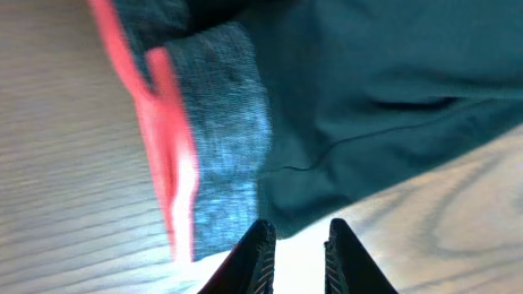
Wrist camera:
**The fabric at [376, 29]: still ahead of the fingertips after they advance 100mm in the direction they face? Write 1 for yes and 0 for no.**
1

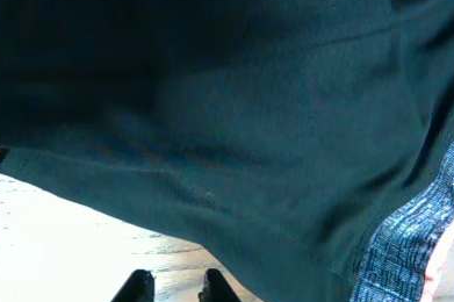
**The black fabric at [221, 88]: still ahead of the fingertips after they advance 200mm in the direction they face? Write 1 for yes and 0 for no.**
0

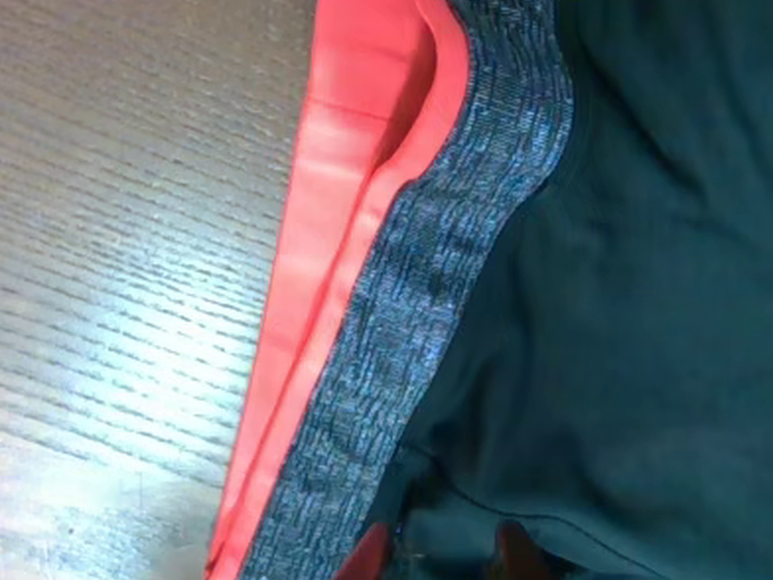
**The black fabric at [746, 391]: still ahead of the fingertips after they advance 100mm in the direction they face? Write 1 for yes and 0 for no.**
1

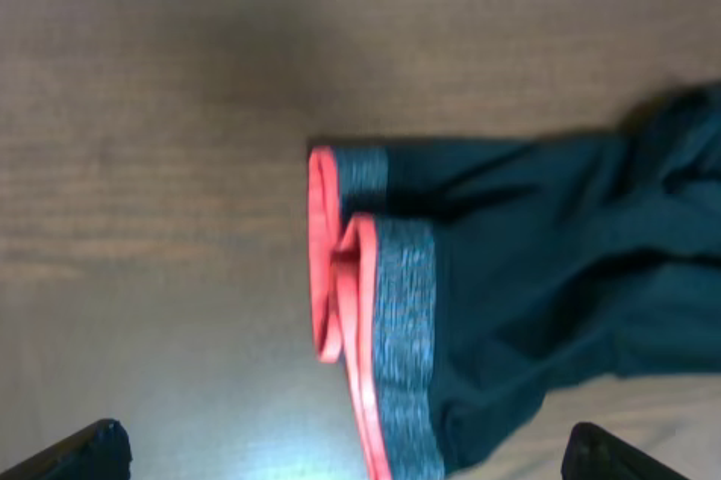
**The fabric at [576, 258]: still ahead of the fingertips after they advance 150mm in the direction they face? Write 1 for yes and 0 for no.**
1

